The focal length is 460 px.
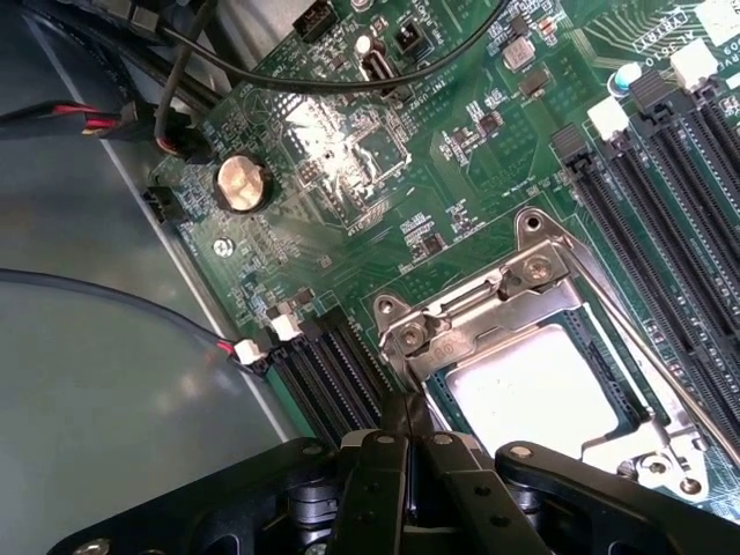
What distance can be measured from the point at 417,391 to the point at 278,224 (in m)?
0.079

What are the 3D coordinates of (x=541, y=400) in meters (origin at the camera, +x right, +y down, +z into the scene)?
(0.054, 0.037, 0.142)

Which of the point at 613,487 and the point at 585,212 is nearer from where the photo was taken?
the point at 613,487

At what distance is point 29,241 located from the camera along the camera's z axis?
137 millimetres

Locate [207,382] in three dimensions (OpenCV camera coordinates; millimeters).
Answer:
(-60, 37, 168)

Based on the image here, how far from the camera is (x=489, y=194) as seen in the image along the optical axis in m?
0.141

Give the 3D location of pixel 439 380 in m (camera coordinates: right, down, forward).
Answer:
(0.024, 0.034, 0.157)

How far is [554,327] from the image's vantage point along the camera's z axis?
136mm

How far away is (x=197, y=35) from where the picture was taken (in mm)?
144

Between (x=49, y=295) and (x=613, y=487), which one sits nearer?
(x=613, y=487)

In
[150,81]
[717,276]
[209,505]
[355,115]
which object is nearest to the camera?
[209,505]

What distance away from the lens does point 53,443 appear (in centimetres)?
11.8

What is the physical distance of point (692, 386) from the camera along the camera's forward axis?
0.131 m

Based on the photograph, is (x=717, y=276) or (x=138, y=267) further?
(x=138, y=267)

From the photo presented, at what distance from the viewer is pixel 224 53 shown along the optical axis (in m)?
0.179

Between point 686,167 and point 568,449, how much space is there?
0.089 meters

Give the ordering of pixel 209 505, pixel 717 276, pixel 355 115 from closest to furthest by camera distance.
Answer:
pixel 209 505, pixel 717 276, pixel 355 115

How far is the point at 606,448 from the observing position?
5.46 inches

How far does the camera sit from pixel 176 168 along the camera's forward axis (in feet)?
0.591

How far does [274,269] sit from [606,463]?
0.428 ft

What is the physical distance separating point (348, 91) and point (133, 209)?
102mm

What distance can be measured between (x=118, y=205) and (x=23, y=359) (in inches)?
2.83

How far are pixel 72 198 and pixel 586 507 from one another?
176 millimetres
